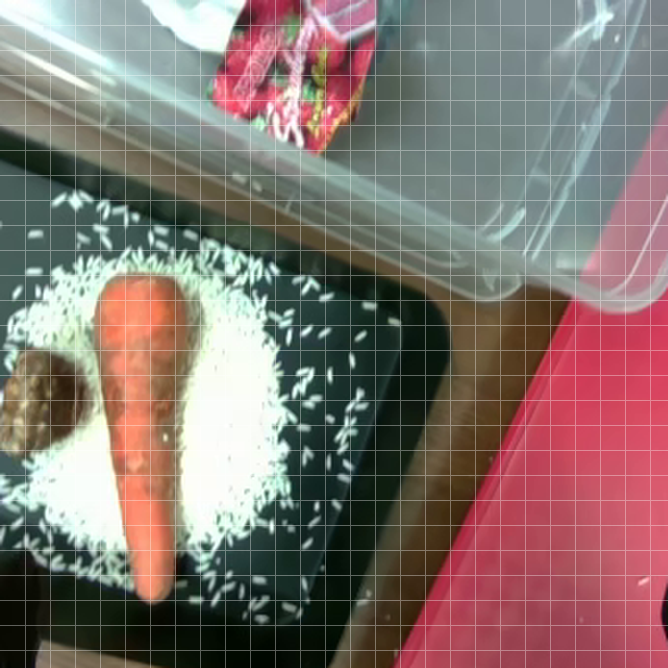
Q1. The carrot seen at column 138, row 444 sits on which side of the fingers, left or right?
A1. left

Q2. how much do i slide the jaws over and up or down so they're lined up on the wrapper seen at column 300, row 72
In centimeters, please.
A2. left 2 cm / up 6 cm

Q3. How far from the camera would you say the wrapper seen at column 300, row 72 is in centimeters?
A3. 26 cm

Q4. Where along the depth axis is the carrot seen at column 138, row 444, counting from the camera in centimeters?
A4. 26 cm

